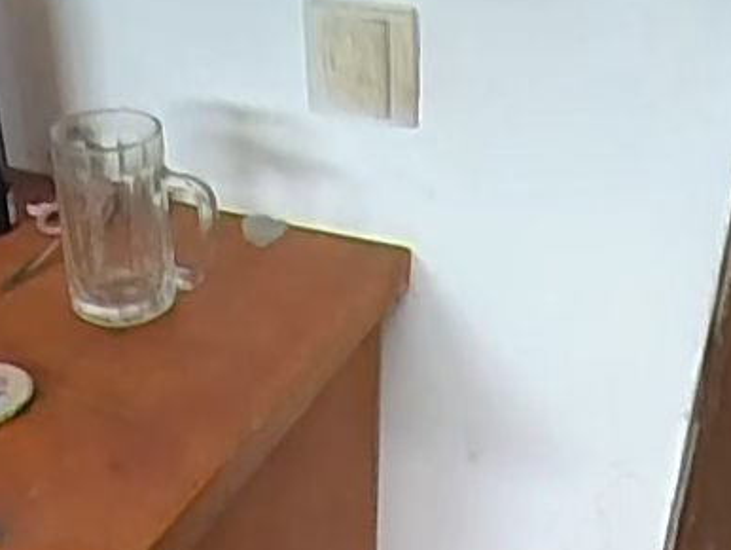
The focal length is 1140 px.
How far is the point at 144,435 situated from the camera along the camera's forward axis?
708 mm

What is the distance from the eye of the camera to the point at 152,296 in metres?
0.835

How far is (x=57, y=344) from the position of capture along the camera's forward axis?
79.5 centimetres

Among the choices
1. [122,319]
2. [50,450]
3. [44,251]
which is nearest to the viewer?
[50,450]

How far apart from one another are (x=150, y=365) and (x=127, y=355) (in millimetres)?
23

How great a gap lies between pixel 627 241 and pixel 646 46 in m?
0.335

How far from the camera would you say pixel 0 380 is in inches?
29.27

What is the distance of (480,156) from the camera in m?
1.090

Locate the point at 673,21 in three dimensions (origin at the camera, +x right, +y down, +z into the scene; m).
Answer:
(0.247, -0.204, 0.952)

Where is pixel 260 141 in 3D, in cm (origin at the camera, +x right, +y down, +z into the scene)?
(-8.7, -11.0, 94.1)

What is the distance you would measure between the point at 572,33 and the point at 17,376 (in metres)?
0.494

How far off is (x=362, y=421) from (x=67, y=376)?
0.316 meters

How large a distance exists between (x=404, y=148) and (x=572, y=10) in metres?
0.172

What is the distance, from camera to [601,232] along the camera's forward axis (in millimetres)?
1247

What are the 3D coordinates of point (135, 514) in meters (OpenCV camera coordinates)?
(-0.130, 0.136, 0.635)

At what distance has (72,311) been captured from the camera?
32.69 inches

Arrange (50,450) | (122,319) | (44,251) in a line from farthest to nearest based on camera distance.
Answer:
(44,251) > (122,319) > (50,450)

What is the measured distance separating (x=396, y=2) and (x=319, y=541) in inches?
18.47

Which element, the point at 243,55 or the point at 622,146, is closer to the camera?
the point at 243,55

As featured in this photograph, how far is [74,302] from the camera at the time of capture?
0.830m

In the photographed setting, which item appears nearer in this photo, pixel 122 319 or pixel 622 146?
pixel 122 319

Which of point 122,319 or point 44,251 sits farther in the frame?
point 44,251

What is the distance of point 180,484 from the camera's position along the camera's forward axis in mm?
678
